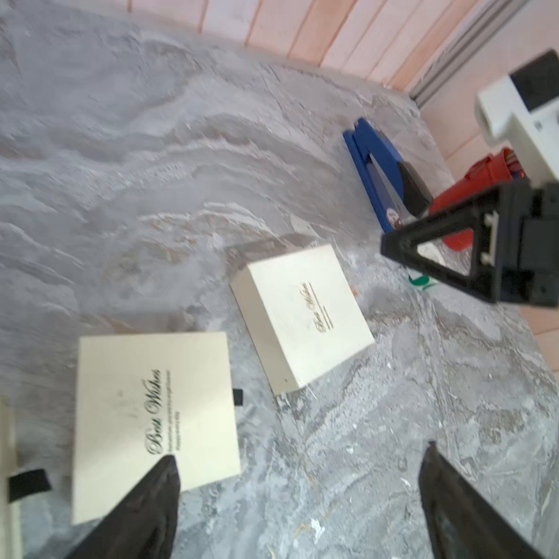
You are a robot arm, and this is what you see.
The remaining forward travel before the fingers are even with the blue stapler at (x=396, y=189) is 32.6 centimetres.
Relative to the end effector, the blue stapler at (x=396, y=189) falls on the right.
